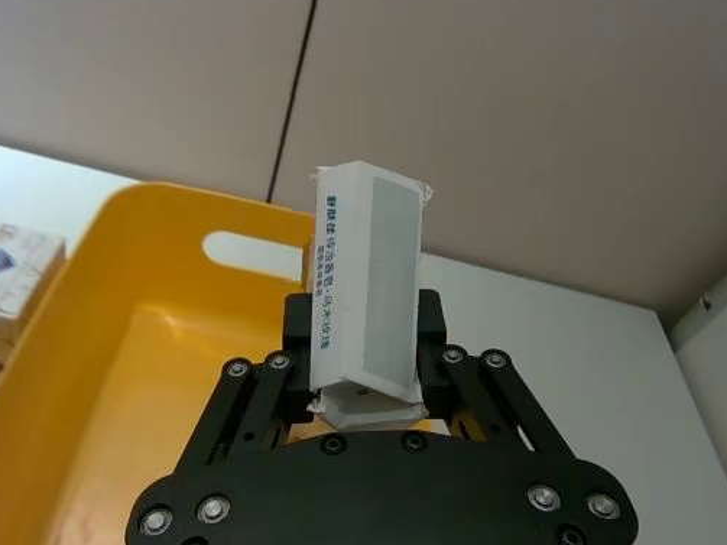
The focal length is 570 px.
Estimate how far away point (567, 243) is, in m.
0.519
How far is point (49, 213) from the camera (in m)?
0.463
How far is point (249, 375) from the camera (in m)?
0.152
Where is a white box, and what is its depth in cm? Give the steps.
Pixel: (367, 250)
Edge pixels: (313, 293), (418, 296)
Apparent span = √((418 − 313)² + (296 − 293)²) = 105 px
Physical span ≈ 2.9 cm
Distance from the camera = focal length × physical span / apparent span = 570 × 2.9 / 105 = 15.7 cm
